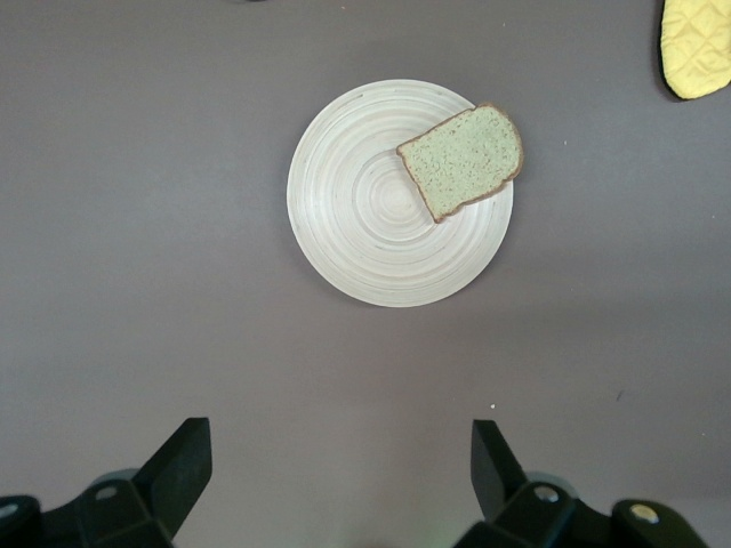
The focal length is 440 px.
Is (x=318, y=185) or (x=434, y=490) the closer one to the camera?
(x=318, y=185)

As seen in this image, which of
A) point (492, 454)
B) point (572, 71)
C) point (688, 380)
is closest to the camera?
point (492, 454)

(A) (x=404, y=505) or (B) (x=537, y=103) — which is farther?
(A) (x=404, y=505)

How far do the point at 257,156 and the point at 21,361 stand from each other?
494 mm

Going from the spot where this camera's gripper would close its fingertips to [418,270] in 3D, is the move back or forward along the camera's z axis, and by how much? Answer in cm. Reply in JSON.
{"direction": "forward", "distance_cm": 45.9}

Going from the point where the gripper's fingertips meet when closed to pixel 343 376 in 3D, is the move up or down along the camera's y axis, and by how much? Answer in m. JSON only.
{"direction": "down", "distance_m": 0.085}

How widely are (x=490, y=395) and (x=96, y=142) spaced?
0.69 metres

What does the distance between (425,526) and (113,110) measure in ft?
2.58

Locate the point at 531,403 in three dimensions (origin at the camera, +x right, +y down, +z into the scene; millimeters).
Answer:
(244, 187, 662)

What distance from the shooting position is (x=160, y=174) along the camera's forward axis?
0.64 meters

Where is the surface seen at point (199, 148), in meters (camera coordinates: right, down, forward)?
(-0.244, -0.187, 0.633)

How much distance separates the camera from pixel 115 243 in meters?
0.66

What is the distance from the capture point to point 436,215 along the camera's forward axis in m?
0.60

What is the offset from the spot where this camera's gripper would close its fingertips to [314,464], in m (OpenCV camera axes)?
(-0.075, 0.228, 0.526)

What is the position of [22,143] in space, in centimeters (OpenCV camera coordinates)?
(-50.6, -19.8, 64.1)

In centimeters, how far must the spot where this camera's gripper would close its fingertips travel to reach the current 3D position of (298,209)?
48.0

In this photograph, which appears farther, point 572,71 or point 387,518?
point 387,518

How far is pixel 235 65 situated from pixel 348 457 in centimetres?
60.1

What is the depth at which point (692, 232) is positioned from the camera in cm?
61.8

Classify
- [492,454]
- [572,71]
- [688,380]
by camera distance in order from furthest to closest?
1. [688,380]
2. [572,71]
3. [492,454]

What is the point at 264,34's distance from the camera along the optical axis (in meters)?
0.61

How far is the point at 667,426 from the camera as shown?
0.66 m

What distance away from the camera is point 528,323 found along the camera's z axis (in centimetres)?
64.8

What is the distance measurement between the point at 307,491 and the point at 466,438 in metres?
0.26

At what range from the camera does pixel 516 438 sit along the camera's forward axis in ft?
2.20

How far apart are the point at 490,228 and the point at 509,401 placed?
0.26 m

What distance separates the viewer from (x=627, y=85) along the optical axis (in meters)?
0.60
